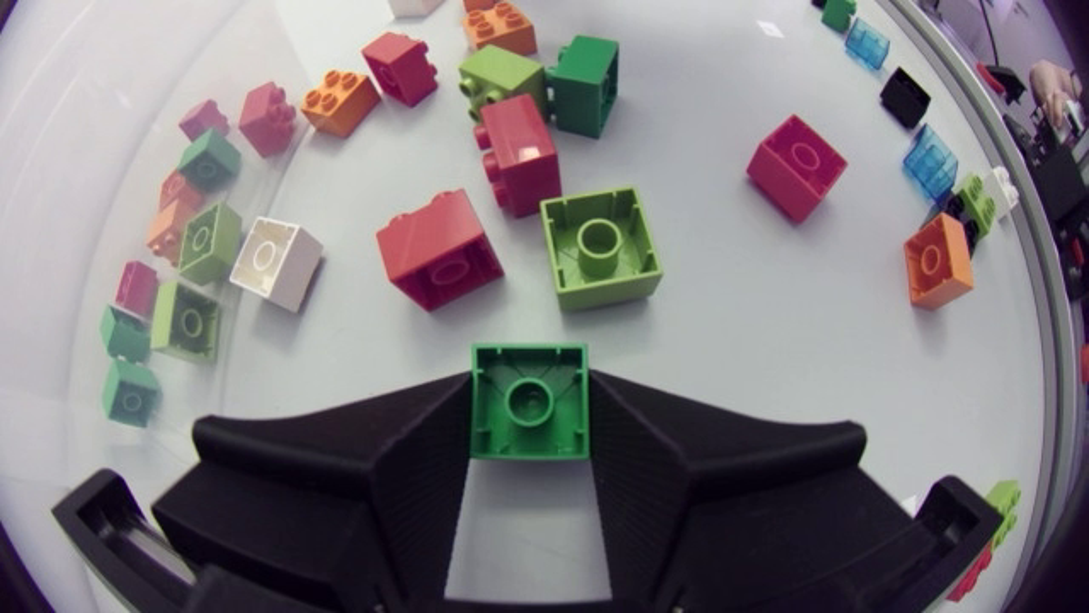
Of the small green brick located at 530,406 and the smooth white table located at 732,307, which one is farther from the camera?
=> The smooth white table.
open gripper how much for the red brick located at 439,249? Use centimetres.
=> 3.1 centimeters.
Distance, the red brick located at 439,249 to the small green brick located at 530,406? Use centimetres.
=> 5.1 centimeters.
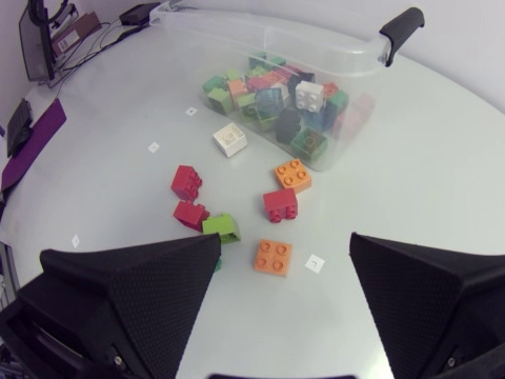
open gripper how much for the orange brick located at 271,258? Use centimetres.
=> 3.2 centimeters.
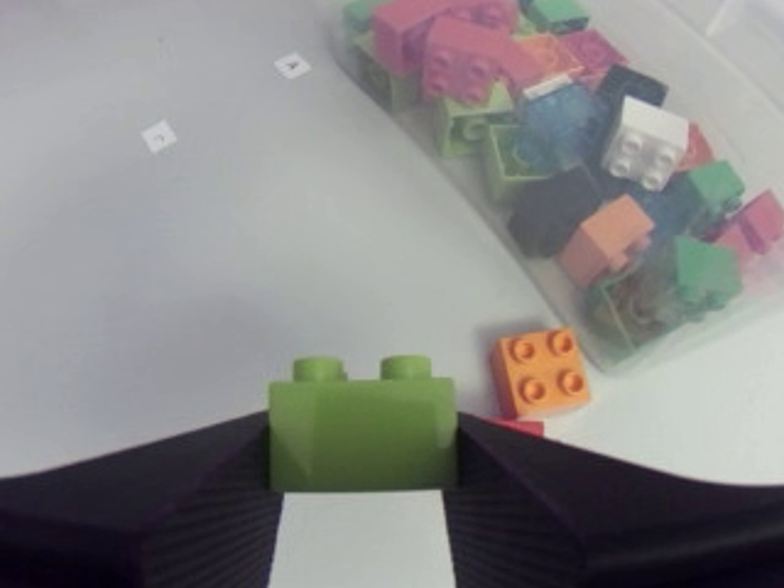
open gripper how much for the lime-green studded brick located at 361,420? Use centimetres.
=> 1.9 centimeters.
